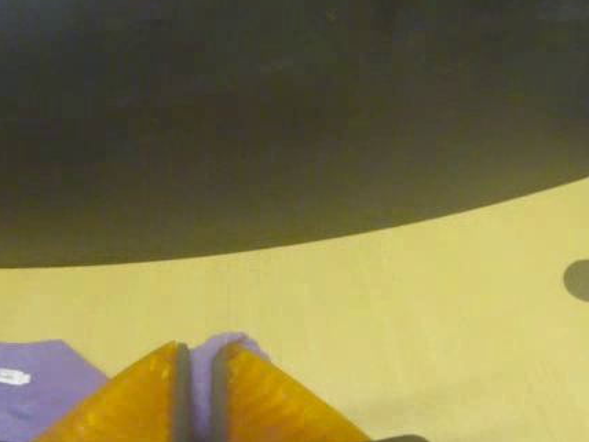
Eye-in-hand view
Identify whichever of pixel x=346, y=430 and pixel x=556, y=92 lies farther from the camera. Reply in plain English. -> I'd go with pixel x=556, y=92.
Tell me if pixel x=291, y=306 is nearer to the camera than 15 cm. True or false? -> False.
Need depth of pixel x=375, y=98 from the camera. [centimeters] Reply in plain English. -> It's about 32.2 cm away.
How far does pixel x=465, y=265 lie from the point of view of this shot (centimeters)? Reply in plain English. -> Depth: 36.5 cm.
Guess how far pixel x=363, y=175 is from the lens. [centimeters] Reply in plain English. -> Roughly 36.9 cm from the viewpoint.
